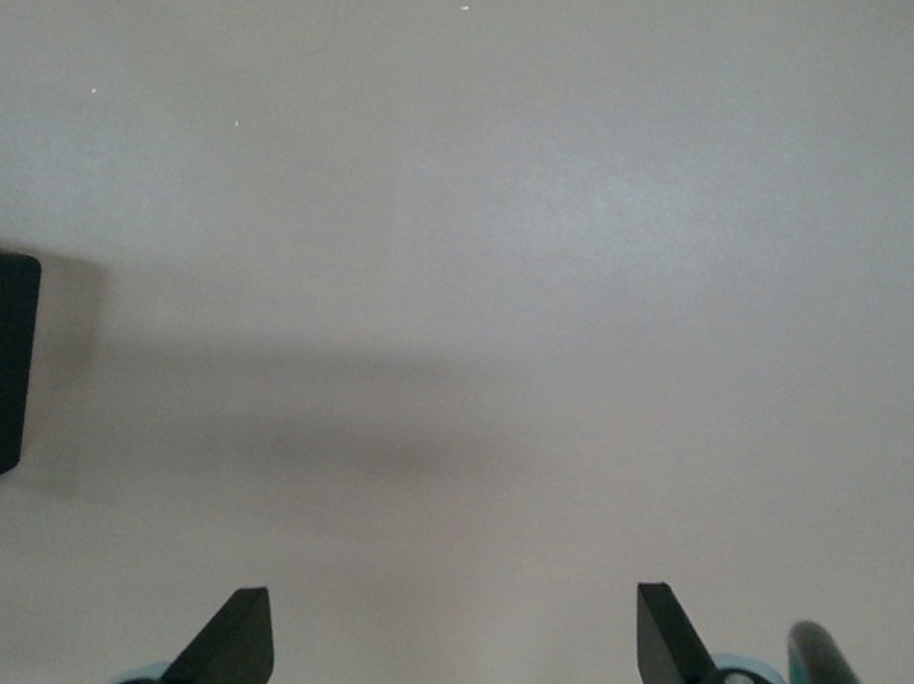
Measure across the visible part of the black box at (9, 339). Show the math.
Physical span ≈ 21.9 cm
Opposite edges: (9, 252), (9, 469)
Apparent span = 469 − 252 = 217 px
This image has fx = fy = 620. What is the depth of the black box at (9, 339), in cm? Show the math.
Distance from the camera = focal length × physical span ÷ apparent span = 620 × 21.9 ÷ 217 = 62.6 cm
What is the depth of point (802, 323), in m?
0.608
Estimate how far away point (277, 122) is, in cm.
59.0
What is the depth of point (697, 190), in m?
0.592
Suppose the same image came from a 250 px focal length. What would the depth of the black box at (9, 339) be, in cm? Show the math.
Distance from the camera = focal length × physical span ÷ apparent span = 250 × 21.9 ÷ 217 = 25.2 cm
